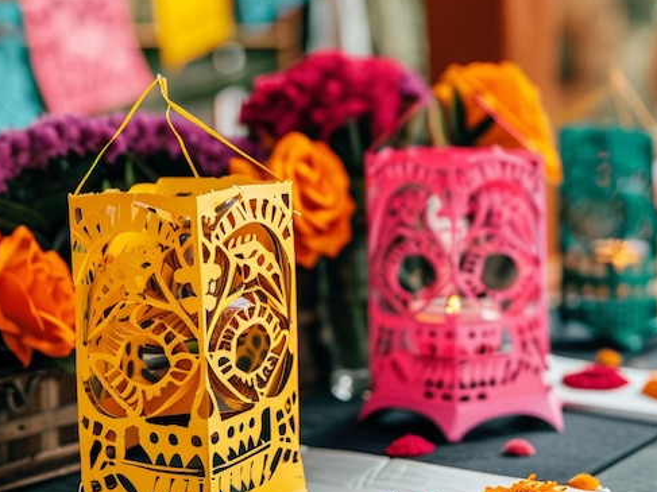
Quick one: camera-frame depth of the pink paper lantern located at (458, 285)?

About 37.5 inches.

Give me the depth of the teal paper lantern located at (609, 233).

It's 45.9 inches away.

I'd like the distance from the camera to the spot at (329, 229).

Roughly 40.7 inches from the viewpoint.

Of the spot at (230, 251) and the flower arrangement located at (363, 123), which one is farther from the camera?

The flower arrangement located at (363, 123) lies farther out.

